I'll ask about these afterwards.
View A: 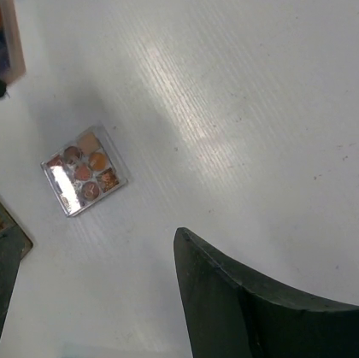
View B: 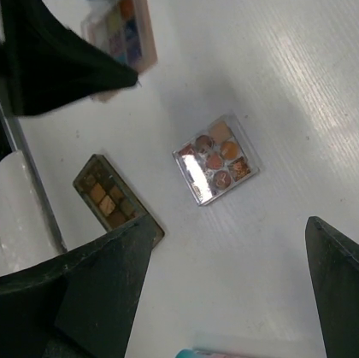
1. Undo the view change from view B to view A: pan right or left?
left
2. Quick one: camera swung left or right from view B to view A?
right
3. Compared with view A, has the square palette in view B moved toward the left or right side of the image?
right
